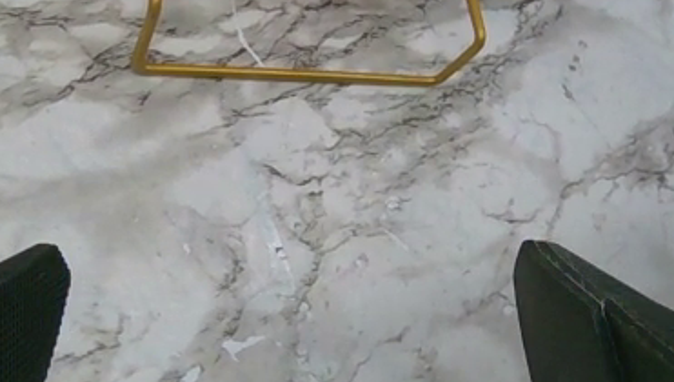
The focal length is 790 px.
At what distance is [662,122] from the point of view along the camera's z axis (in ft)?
1.479

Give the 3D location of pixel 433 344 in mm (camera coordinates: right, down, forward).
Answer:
(42, 67, 351)

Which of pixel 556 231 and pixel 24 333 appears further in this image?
pixel 556 231

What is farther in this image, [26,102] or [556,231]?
[556,231]

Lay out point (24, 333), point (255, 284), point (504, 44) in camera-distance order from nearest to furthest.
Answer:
1. point (24, 333)
2. point (255, 284)
3. point (504, 44)

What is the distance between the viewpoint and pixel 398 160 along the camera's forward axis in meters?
0.374

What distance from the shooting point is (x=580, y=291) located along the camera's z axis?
0.383ft

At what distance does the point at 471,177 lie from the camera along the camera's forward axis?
1.270 feet

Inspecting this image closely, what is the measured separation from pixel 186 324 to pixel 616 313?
0.758 ft

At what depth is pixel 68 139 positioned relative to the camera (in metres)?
0.316

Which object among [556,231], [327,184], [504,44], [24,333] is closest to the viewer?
[24,333]

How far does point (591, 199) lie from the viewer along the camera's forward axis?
0.413m

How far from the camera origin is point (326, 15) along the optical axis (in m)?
0.384

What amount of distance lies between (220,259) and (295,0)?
0.443ft

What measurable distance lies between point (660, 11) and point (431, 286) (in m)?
0.250

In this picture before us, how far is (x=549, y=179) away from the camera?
406 millimetres

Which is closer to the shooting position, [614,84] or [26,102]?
[26,102]

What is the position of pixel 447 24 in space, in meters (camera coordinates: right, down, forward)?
(0.058, -0.088, 0.412)

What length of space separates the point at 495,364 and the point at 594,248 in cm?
8.9

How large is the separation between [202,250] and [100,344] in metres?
0.055

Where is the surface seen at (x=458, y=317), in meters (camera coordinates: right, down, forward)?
(0.055, 0.057, 0.360)

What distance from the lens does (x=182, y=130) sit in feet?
1.104

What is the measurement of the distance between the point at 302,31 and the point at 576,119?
0.159m
